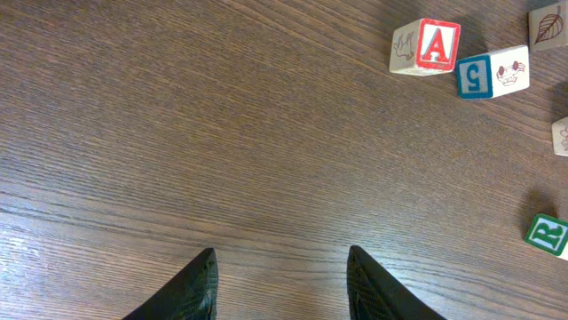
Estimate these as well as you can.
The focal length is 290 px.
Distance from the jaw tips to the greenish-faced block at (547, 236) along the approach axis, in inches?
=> 5.0 inches.
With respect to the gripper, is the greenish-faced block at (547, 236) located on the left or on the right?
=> Right.
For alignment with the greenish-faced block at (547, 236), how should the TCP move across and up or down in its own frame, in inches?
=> Right 9.2 inches / down 3.9 inches.
